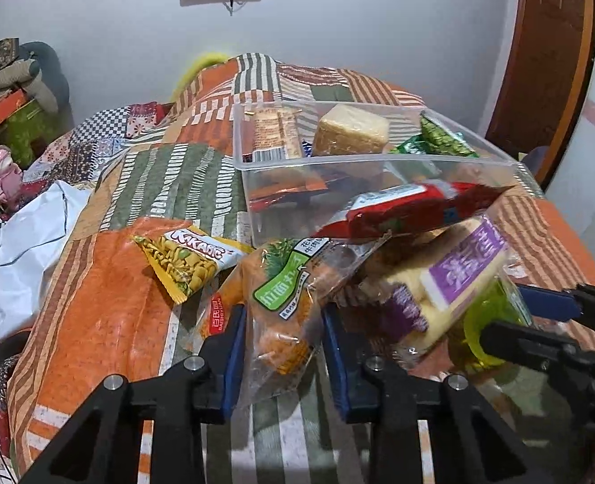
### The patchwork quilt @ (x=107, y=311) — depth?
approx. 15.8 centimetres

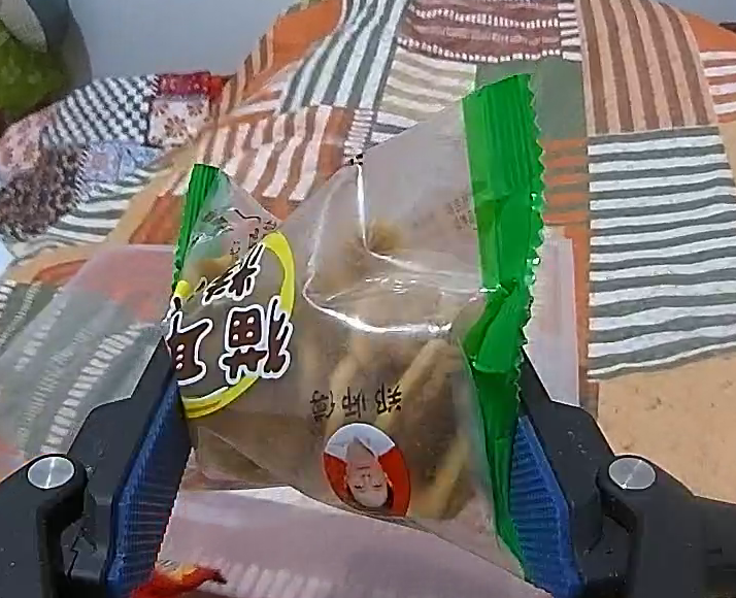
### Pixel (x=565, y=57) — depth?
approx. 58.4 centimetres

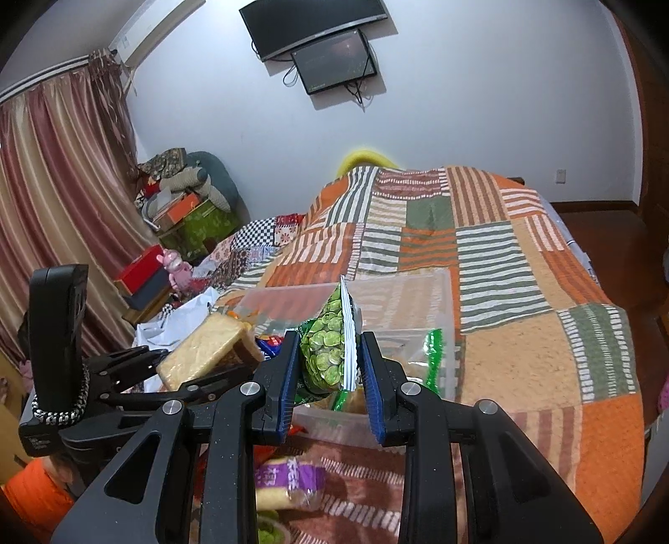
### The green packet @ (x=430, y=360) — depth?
approx. 17.8 centimetres

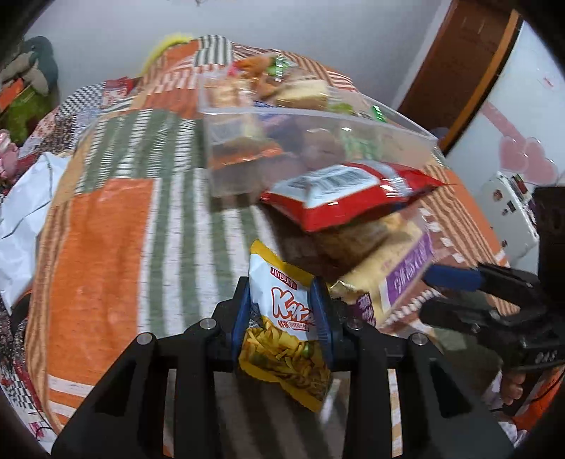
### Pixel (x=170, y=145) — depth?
approx. 19.9 centimetres

